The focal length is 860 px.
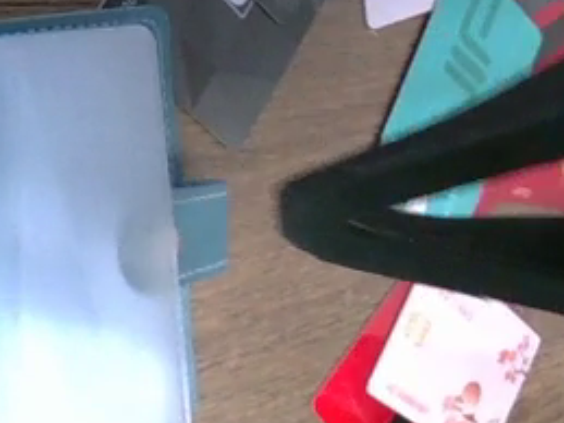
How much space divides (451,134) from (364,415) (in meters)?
0.15

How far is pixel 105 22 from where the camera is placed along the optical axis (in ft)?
0.60

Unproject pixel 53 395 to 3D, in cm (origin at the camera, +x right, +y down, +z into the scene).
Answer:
(-4.7, 3.8, 17.1)

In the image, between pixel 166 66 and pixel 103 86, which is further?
pixel 166 66

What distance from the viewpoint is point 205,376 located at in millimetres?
229

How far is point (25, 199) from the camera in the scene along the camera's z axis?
0.17m

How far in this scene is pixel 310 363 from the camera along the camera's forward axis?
0.842ft

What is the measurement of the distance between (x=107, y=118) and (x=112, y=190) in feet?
0.05

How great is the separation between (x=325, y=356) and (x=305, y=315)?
0.02 metres

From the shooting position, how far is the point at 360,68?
9.94 inches

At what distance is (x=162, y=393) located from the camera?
0.574 feet

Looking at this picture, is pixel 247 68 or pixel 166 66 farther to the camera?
pixel 247 68

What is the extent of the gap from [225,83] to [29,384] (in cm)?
9.1

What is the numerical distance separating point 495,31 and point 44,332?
18.7 centimetres

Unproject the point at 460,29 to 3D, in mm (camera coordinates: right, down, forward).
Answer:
(54, -56, 279)

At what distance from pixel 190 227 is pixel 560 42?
0.18 metres

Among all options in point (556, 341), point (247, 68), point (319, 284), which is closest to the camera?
point (247, 68)

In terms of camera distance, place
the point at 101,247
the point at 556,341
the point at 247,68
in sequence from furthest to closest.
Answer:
the point at 556,341, the point at 247,68, the point at 101,247

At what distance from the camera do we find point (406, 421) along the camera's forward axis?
29.3 centimetres

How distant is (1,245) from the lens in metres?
0.16

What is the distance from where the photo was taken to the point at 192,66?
21.0 cm

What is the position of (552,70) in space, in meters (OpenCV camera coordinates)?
(0.042, -0.022, 0.146)

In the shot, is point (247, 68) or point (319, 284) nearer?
point (247, 68)
